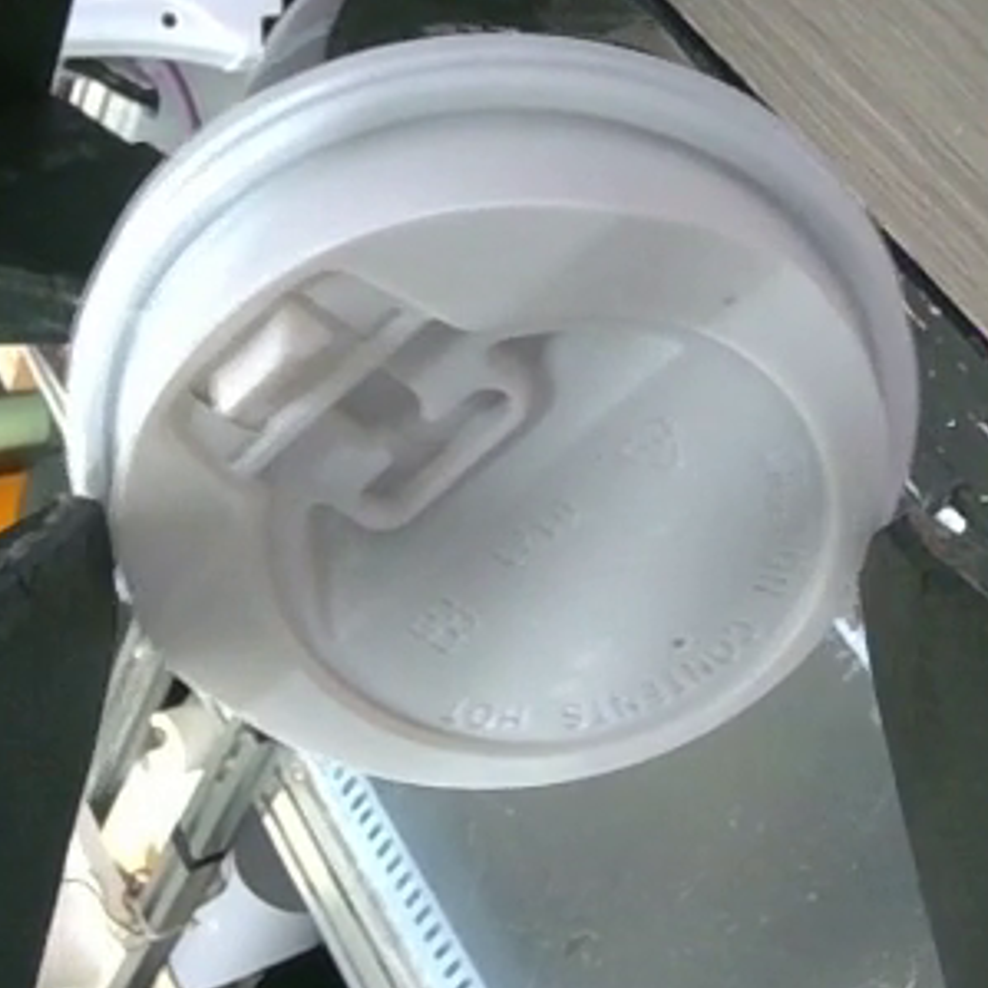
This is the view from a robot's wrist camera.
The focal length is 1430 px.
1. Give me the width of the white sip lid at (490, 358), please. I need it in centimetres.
8.1 cm.
